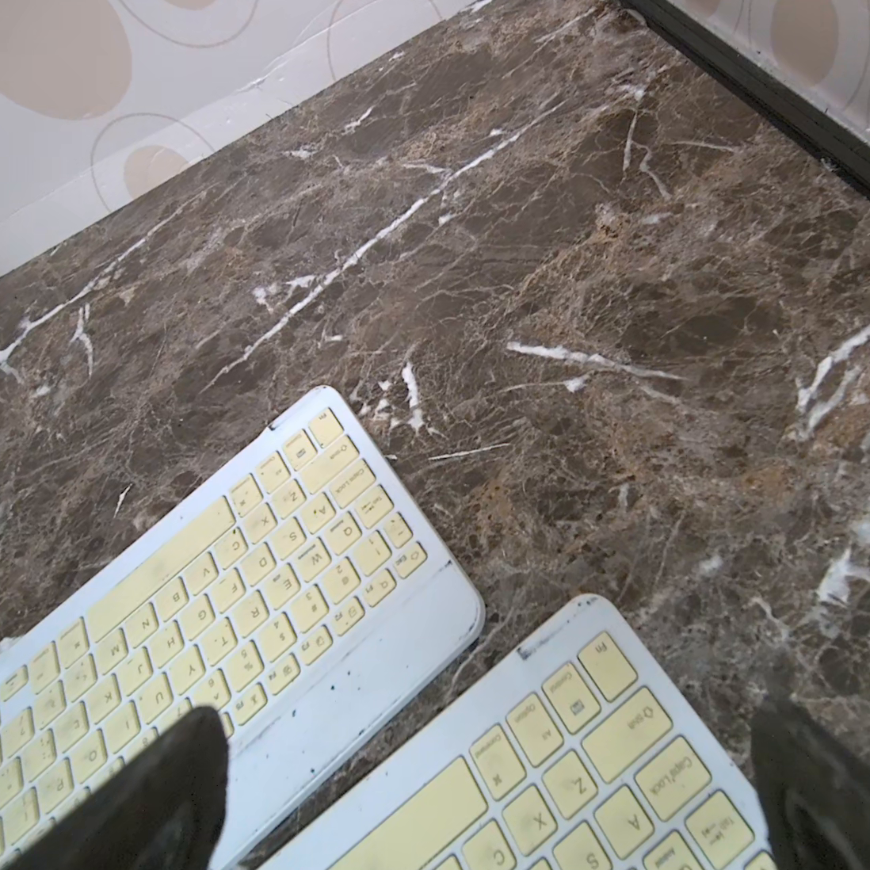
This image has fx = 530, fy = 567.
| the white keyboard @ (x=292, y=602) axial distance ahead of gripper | 11.3 centimeters |
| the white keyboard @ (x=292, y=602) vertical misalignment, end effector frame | 8.1 centimeters down |
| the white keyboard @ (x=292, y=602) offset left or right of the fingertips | 8.7 centimeters to the left |
